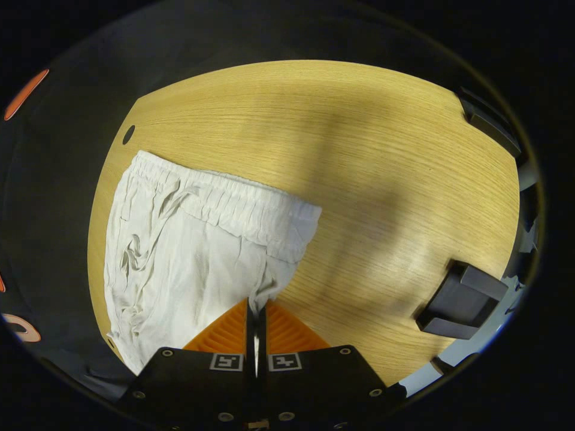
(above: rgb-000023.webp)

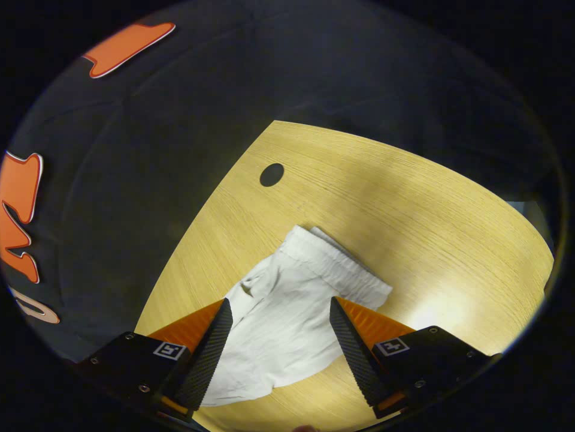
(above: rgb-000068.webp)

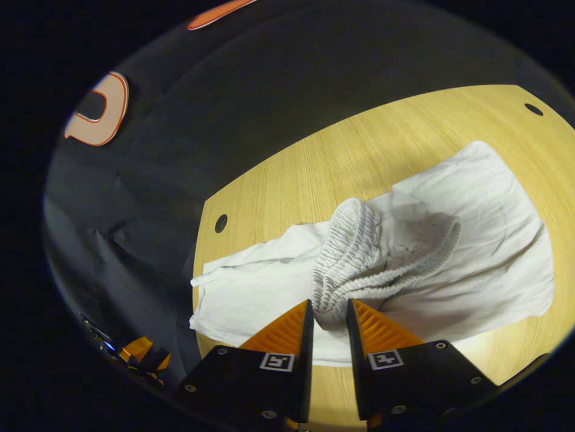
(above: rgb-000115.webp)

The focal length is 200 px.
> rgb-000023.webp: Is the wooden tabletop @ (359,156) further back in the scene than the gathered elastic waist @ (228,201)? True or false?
false
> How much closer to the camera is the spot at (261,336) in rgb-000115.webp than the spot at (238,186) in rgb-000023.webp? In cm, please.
7.4
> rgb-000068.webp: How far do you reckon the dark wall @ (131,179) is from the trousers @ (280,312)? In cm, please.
38.5
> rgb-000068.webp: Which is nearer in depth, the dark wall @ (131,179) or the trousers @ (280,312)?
trousers
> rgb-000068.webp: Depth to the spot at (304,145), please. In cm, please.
36.2
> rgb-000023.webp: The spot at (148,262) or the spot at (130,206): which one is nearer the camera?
spot at (148,262)
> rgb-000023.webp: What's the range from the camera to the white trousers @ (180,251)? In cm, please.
17.1
